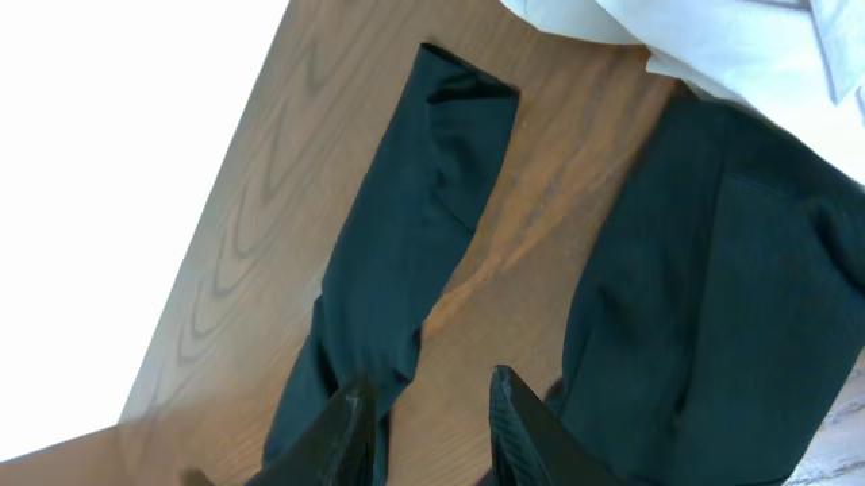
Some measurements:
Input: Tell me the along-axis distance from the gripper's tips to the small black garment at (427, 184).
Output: Roughly 0.226 meters ahead of the tips.
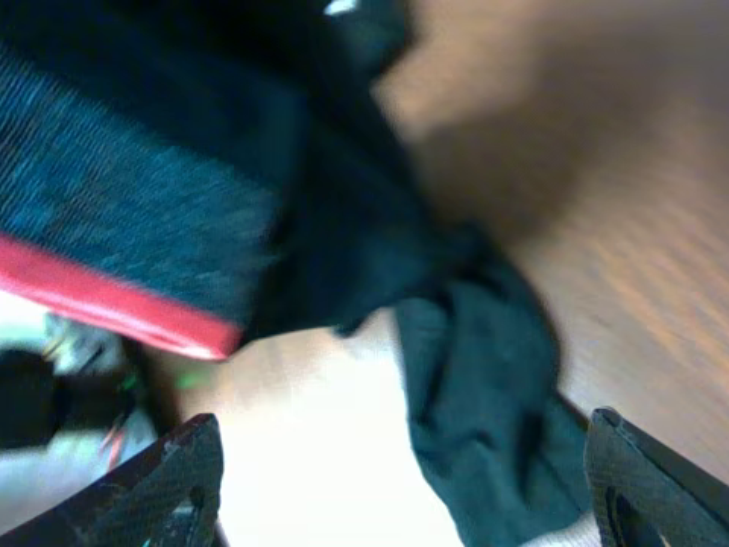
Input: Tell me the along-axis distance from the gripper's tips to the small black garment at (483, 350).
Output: Roughly 0.230 meters ahead of the tips.
